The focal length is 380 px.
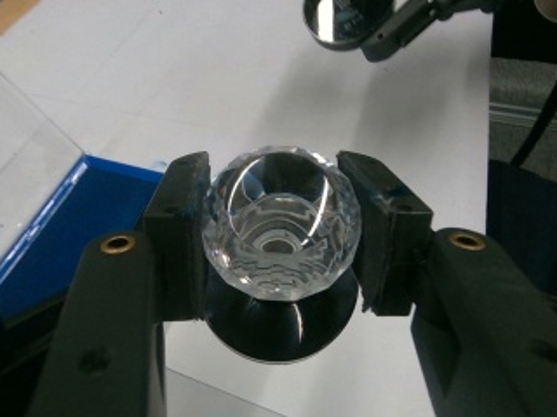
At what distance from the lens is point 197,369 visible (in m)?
0.200

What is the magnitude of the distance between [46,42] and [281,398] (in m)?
0.417

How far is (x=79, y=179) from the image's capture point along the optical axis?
0.841 ft

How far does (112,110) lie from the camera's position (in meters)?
0.319

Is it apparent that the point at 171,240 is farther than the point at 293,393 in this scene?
No

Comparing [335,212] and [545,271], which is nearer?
[335,212]

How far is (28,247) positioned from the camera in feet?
0.743

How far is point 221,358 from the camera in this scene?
20.2cm

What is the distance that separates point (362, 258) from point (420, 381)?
0.134 m

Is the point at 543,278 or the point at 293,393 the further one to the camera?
the point at 543,278

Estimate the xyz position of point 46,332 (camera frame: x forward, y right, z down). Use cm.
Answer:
(6.8, -4.4, 2.4)

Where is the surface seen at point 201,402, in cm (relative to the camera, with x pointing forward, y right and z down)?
(19.1, -4.0, 10.0)

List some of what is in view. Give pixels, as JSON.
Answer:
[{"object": "faceted clear knob", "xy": [281, 225]}]

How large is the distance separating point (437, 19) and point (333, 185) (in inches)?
6.95

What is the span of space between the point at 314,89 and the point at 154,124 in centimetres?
13.8

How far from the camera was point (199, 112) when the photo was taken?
12.33 inches

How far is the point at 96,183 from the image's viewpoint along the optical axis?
25.5cm

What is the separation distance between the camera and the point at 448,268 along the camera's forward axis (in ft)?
0.239
